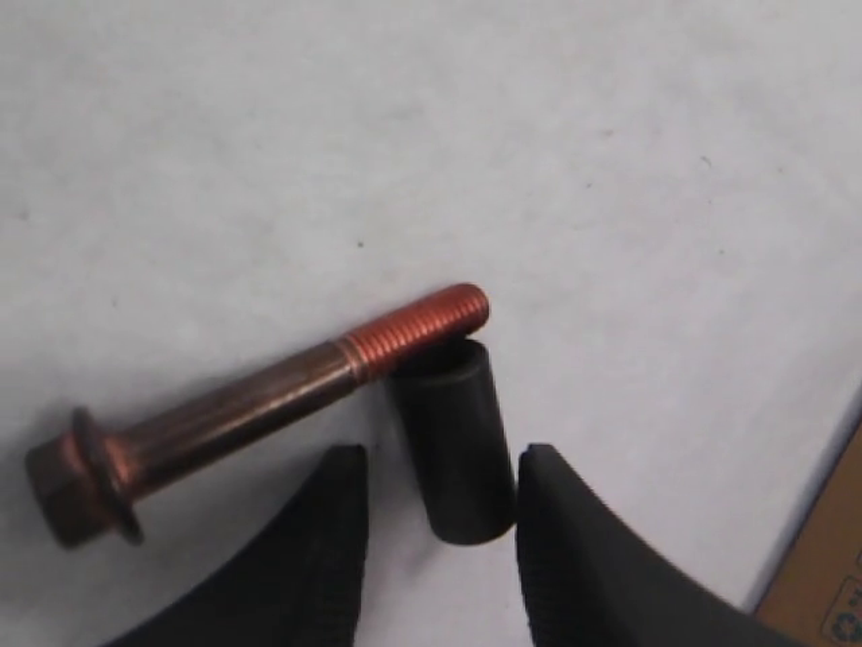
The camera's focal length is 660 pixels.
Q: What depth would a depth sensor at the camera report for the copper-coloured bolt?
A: 4.0in
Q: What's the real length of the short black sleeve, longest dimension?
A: 1.5in
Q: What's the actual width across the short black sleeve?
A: 0.7in
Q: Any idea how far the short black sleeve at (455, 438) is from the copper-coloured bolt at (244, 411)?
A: 1.4in
